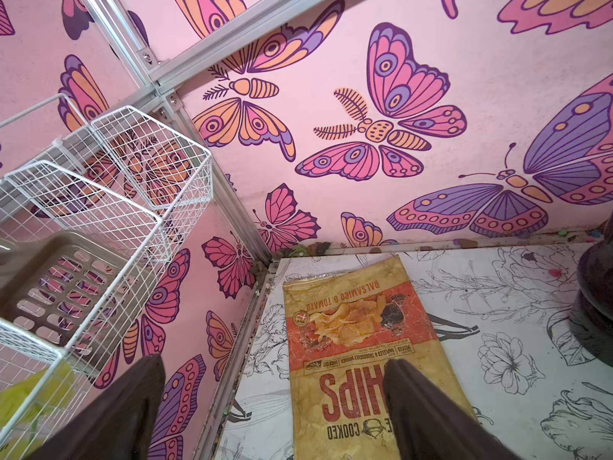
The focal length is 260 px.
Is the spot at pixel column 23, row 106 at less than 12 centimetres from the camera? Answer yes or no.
No
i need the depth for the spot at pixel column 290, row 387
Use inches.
Roughly 15.0 inches
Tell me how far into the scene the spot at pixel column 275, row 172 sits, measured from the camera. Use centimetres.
Roughly 48.7 centimetres
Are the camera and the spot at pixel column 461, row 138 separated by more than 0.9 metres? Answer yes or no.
No
